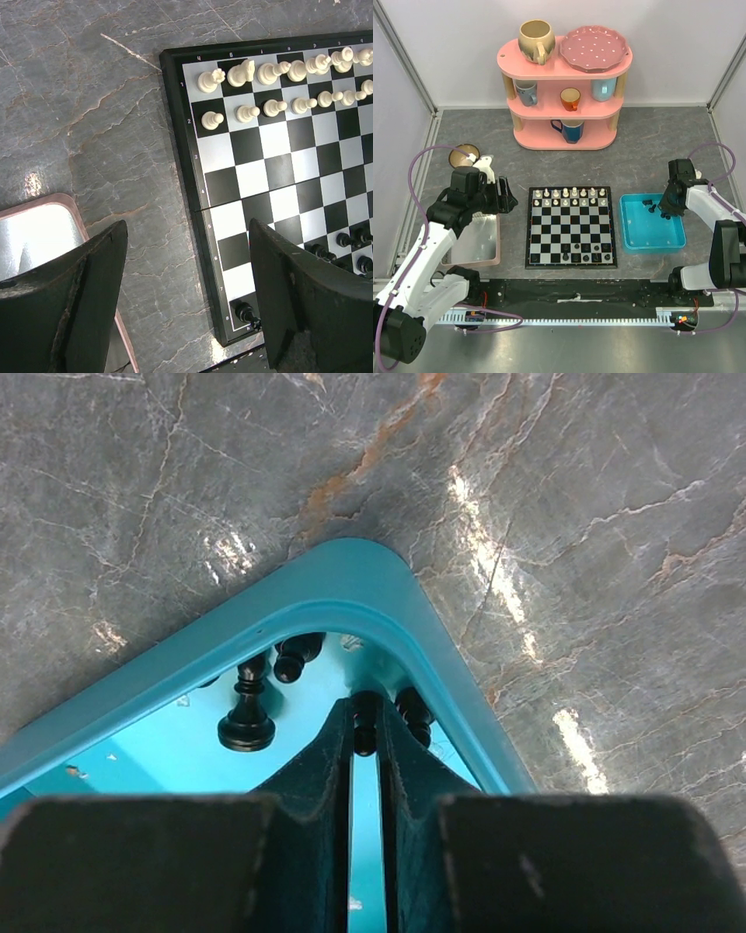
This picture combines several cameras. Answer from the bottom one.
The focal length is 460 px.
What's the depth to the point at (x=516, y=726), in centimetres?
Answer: 17 cm from the camera.
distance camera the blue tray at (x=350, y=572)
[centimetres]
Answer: Maybe 11 cm.
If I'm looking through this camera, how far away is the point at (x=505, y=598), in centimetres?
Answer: Somewhere near 14 cm.
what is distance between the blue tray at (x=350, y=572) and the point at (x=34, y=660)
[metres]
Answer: It's about 0.13 m.
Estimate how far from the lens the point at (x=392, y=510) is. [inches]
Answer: I'd say 5 in.
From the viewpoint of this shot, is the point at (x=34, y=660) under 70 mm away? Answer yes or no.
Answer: no
